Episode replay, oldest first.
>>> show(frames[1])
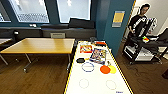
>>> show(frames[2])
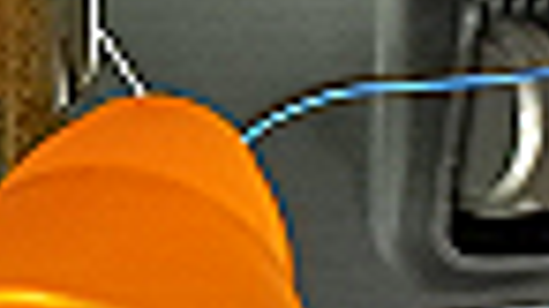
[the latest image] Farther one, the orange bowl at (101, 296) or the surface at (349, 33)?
surface at (349, 33)
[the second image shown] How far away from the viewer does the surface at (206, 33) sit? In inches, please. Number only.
16.7
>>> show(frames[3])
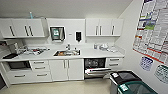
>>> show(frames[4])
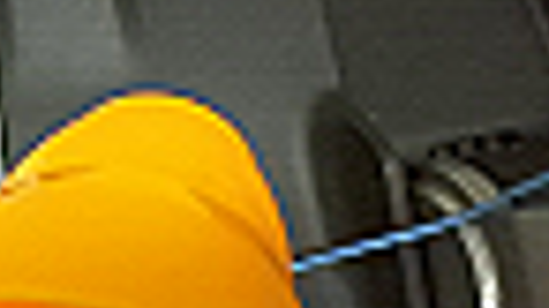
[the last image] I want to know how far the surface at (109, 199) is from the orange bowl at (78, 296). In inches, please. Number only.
1.3
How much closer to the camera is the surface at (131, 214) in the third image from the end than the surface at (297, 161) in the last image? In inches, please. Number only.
12.2
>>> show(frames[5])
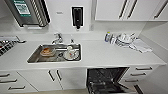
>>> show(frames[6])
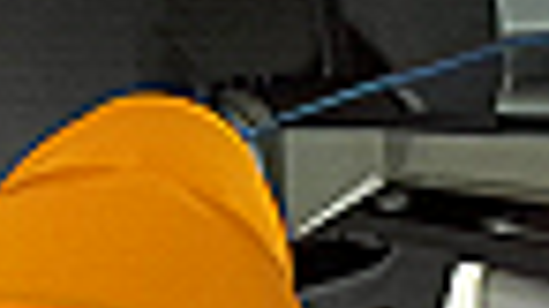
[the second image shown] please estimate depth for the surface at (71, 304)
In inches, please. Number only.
3.9
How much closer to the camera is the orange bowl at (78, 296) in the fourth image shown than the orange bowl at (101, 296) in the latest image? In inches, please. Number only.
0.9
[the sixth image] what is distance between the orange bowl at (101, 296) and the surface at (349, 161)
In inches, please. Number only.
13.5
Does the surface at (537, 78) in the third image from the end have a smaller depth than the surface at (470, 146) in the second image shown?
no
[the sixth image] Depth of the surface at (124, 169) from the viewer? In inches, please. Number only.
5.9
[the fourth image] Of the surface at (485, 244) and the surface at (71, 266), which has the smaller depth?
surface at (71, 266)
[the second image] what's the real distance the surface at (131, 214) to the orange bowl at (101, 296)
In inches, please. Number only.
1.0
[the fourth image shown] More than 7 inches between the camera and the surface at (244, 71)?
yes
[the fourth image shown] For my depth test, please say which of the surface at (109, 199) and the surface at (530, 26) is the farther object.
surface at (530, 26)
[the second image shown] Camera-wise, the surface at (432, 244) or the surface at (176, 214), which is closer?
surface at (176, 214)
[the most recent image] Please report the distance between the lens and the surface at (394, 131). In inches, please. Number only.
16.7
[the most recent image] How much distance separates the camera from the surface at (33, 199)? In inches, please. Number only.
5.3
